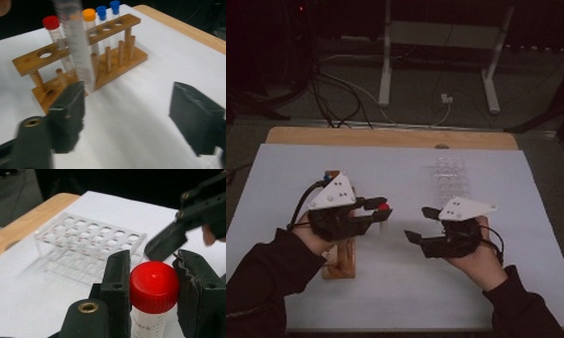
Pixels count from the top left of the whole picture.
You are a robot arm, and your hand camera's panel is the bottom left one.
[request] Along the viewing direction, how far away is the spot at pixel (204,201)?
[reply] 20.4 cm.
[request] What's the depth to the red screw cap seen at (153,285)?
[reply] 8.3 cm.
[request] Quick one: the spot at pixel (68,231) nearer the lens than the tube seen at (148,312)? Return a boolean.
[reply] False
